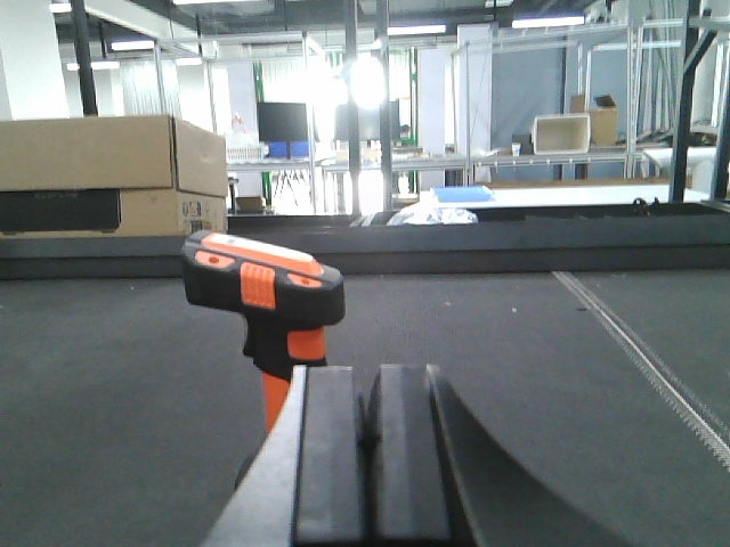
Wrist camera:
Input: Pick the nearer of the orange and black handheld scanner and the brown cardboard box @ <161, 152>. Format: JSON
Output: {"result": "orange and black handheld scanner"}
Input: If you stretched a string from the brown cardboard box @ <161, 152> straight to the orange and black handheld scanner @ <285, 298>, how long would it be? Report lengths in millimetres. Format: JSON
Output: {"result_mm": 786}
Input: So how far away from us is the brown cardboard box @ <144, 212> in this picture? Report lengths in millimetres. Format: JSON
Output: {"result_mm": 1052}
